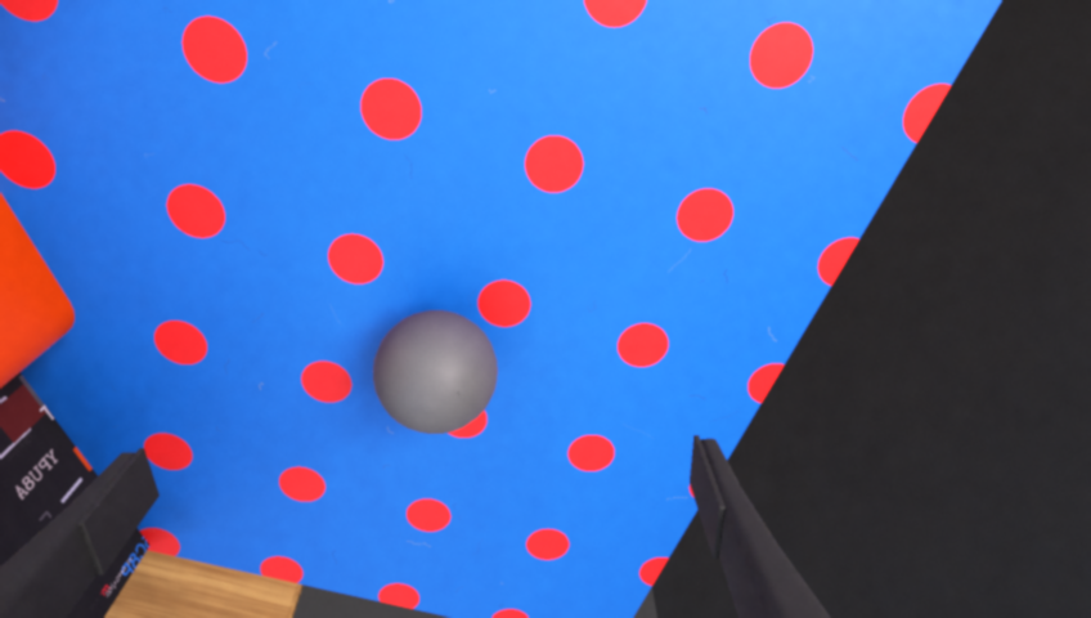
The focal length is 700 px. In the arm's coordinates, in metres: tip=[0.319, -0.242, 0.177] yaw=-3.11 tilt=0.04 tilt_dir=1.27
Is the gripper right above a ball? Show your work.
Ball: at (435, 372)
Going straight down, the gripper lands at: (469, 256)
Error right in the picture ≈ -0.008 m
Error up in the picture ≈ -0.021 m
Picture right, in the arm's axes = (cos(yaw), sin(yaw)) = (cos(-3.11), sin(-3.11)) = (-1.000, -0.032)
Picture up, in the arm's axes = (-sin(yaw), cos(yaw)) = (0.032, -1.000)
Move = error right * picture right + error up * picture up = -0.008 * (-1.000, -0.032) + (-0.021) * (0.032, -1.000) = (0.007, 0.021) m
New position = tip + move = (0.319, -0.242) + (0.007, 0.021) = (0.326, -0.221) m
Length of the move = sqrt(0.007^2 + 0.021^2) = 0.022 m
Lined up (within 0.02 m)? 0.022 >= 0.02, so no
